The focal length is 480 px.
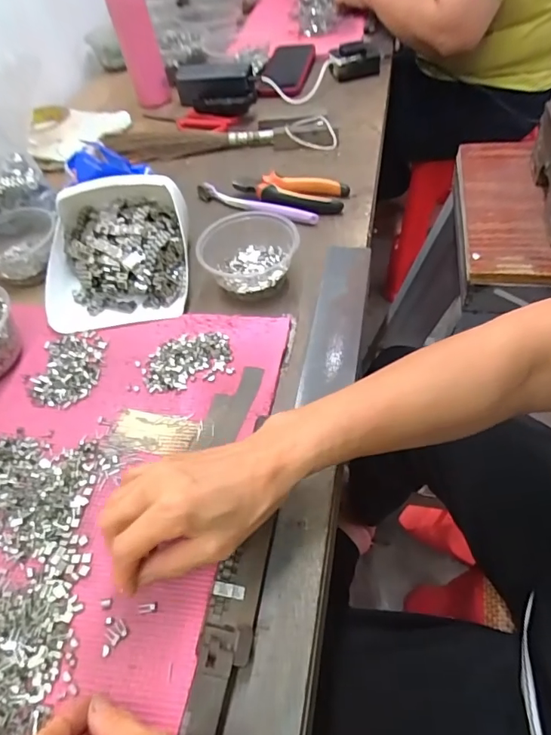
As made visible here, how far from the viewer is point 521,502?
55.4cm

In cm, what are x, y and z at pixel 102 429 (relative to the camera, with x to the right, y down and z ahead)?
(-15.3, 5.4, 42.2)

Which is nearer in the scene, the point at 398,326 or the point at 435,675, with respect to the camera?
the point at 435,675

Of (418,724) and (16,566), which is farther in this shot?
(418,724)

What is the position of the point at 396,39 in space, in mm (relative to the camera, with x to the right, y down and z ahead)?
(237, -642, 926)

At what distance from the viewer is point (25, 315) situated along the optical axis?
53.1 cm

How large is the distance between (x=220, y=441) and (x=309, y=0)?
4.055ft

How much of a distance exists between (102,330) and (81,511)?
0.197 m

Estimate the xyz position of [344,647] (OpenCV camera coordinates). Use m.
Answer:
(0.068, 0.276, 0.473)

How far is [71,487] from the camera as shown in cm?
38.5

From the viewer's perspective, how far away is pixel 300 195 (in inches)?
23.92

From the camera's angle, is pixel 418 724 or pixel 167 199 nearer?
pixel 418 724

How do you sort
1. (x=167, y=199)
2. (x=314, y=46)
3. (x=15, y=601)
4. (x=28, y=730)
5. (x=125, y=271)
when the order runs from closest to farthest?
(x=28, y=730) < (x=15, y=601) < (x=125, y=271) < (x=167, y=199) < (x=314, y=46)

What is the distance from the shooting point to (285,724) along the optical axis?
0.944ft

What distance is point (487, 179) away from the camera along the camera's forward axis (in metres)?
0.674

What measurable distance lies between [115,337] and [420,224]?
0.985 meters

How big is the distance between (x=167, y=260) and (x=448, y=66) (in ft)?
2.737

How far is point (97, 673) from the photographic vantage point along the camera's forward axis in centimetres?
30.5

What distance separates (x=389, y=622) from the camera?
19.59 inches

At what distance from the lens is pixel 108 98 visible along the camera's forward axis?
1.072 m

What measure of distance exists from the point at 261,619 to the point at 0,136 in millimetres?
691

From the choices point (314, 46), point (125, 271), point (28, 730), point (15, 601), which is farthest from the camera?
point (314, 46)

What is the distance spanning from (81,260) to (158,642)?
392 mm
